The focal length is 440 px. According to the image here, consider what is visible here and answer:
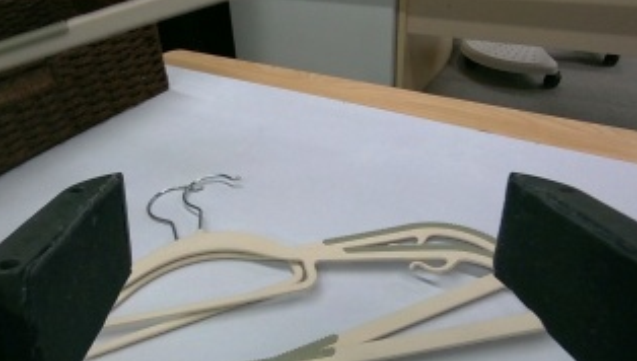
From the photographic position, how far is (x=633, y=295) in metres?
0.072

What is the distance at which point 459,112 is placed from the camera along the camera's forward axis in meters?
0.508

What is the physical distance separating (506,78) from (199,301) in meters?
1.884

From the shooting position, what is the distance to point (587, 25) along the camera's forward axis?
126.3 cm

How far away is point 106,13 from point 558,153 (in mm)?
373

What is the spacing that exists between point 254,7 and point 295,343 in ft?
5.369

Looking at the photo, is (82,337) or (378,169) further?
(378,169)

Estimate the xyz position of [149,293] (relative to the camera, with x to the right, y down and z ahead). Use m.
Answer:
(-0.116, 0.077, 0.294)

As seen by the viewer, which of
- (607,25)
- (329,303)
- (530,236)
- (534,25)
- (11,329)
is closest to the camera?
(11,329)

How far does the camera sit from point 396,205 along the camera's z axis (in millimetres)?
356

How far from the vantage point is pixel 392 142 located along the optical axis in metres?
0.430

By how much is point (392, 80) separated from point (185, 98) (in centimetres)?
119.1

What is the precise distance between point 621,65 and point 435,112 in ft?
5.984

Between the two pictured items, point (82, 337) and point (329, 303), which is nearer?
point (82, 337)

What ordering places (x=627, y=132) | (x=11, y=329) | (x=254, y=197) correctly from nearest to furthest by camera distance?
1. (x=11, y=329)
2. (x=254, y=197)
3. (x=627, y=132)

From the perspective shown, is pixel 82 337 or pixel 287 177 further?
pixel 287 177

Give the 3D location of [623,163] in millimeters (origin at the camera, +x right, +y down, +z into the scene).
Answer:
(248, -15, 385)

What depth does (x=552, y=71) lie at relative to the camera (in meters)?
1.749

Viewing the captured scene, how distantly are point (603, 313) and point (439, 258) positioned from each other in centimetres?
23.4

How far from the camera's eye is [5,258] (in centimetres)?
6.1

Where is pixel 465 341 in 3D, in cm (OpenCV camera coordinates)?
(8.1, 8.9, 25.6)

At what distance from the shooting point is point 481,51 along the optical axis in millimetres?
1860

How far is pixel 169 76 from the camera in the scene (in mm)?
611
